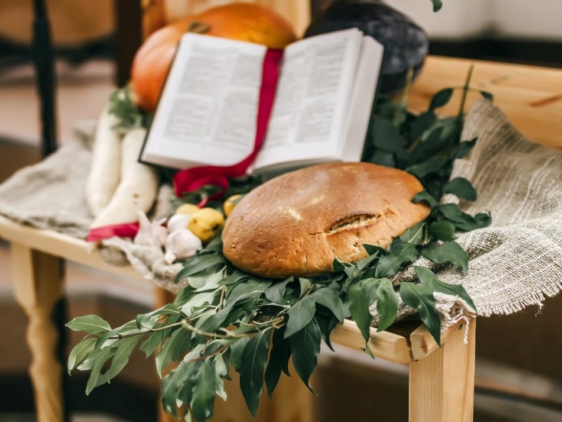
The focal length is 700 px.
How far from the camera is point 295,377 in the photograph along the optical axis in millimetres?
1188

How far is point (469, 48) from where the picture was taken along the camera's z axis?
4.16 ft

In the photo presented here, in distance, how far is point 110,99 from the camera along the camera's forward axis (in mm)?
1051

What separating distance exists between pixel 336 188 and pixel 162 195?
0.95 ft

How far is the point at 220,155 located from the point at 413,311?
378 mm

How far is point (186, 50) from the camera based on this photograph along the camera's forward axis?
94 cm

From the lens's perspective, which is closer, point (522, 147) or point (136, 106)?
point (522, 147)

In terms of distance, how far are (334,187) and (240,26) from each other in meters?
0.39

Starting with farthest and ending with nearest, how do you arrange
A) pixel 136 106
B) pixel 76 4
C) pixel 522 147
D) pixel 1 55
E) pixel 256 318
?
pixel 1 55, pixel 76 4, pixel 136 106, pixel 522 147, pixel 256 318

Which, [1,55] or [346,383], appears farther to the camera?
[1,55]

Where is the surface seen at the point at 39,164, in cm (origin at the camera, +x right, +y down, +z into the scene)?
(-37, -7, 105)

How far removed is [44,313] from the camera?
3.50 feet

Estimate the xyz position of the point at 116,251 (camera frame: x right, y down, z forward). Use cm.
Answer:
(-19, 5, 80)

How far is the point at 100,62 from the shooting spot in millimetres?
2619

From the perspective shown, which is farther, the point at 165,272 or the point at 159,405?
the point at 159,405

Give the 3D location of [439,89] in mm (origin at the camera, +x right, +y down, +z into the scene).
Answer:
(242, -186, 1064)

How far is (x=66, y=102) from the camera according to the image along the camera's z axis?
86.9 inches

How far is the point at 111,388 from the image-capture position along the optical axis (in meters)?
1.70

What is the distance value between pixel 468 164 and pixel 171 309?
372 millimetres

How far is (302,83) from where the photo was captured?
0.88 metres

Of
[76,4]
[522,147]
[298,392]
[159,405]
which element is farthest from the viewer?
[76,4]

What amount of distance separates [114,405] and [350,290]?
1268 mm

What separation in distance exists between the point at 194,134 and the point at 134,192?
0.11m
